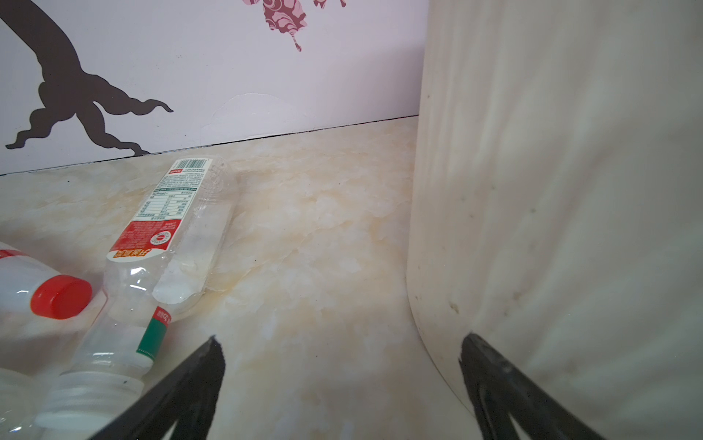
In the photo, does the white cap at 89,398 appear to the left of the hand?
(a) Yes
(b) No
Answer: a
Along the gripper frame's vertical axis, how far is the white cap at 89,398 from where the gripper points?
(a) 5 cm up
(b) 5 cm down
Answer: b
